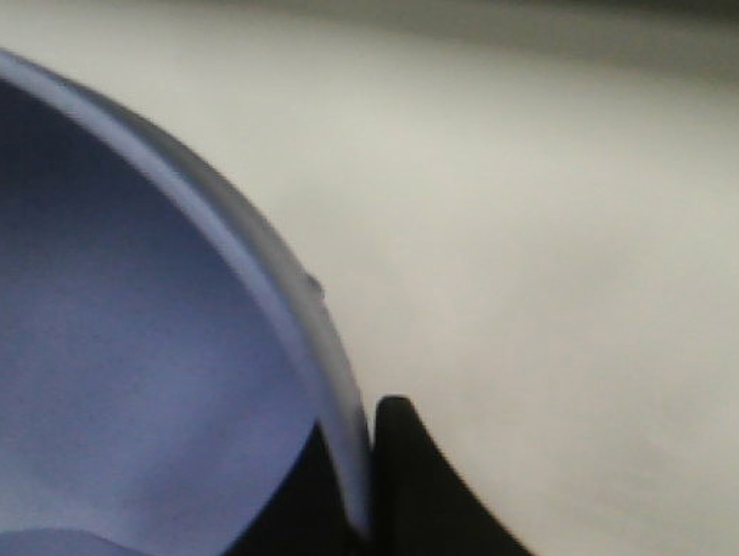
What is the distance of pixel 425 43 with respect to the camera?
0.31 m

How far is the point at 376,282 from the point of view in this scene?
375mm

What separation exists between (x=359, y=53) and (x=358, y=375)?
0.18 metres

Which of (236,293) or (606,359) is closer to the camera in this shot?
(236,293)

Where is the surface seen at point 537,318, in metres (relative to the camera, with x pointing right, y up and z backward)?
(0.082, -0.020, -0.345)

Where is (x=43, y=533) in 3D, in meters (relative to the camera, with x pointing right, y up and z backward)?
(-0.067, -0.052, -0.147)

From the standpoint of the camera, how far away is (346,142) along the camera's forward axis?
34.8cm

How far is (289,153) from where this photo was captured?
1.195ft

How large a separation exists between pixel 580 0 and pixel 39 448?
9.81 inches

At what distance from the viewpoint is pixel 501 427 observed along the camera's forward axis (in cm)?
38.0

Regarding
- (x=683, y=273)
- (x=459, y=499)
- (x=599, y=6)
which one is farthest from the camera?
(x=683, y=273)

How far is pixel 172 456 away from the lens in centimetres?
14.5

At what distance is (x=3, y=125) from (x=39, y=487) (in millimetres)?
75

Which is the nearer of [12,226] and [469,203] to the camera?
[12,226]

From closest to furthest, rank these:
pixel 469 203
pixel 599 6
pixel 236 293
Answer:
pixel 236 293
pixel 599 6
pixel 469 203

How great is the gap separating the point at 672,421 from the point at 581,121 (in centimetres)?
15.0

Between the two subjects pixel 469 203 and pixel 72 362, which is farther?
pixel 469 203

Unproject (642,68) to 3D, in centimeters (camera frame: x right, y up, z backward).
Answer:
(10.9, 8.4, -28.1)

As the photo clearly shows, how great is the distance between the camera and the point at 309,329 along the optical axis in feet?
0.54

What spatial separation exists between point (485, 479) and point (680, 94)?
22.8 centimetres

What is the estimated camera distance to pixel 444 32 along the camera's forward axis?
30.7 cm

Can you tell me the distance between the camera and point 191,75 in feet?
1.21
